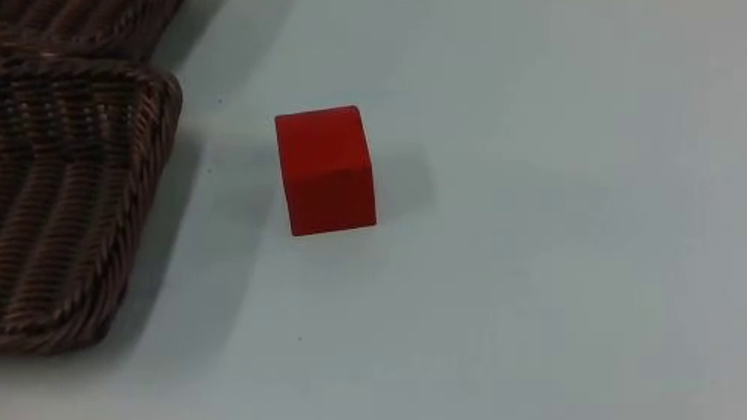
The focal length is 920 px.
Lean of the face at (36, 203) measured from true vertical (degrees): 89°
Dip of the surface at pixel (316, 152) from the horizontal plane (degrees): 2°
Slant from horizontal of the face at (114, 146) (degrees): 68°
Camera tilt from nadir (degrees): 43°
